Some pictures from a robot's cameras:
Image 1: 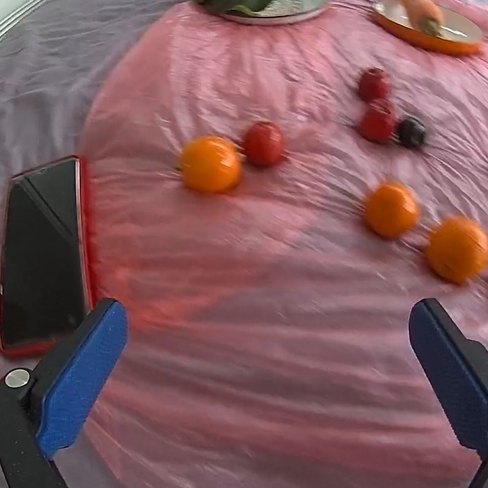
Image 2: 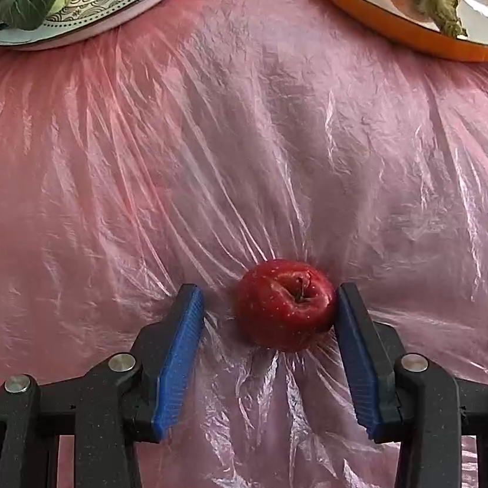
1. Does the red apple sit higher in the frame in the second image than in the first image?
no
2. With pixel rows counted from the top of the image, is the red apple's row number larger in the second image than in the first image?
yes
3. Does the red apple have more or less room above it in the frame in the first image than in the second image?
less
